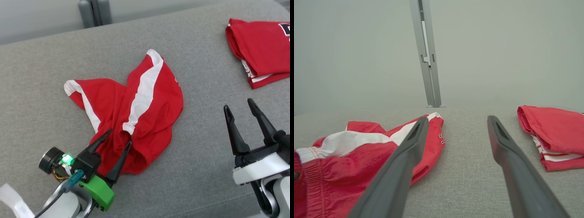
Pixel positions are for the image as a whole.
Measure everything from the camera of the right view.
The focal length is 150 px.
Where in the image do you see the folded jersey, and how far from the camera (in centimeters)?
(573, 136), 25.2 centimeters

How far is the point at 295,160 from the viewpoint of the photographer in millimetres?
189

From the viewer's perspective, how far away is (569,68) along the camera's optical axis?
1.987 ft

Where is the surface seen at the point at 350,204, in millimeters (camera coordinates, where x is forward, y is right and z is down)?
(193, -111, 119)

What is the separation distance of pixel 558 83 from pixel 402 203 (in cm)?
83.5

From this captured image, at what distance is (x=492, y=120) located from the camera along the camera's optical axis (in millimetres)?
98

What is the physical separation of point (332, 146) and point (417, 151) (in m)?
0.184

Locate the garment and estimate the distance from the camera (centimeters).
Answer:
(349, 163), 21.0 centimeters

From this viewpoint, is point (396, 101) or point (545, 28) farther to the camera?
point (396, 101)

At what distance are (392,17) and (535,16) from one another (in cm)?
60.0

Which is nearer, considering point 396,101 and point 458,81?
point 458,81

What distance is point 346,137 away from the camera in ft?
0.731

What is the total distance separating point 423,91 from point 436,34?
0.288 meters

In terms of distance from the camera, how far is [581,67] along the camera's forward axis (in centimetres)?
59.2

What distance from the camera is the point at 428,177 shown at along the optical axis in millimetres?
252

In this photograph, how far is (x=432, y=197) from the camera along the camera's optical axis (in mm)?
221

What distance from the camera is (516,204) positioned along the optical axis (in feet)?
0.195

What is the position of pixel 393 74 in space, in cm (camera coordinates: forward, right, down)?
(79.5, -23.5, -18.1)

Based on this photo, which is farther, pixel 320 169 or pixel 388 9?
pixel 388 9
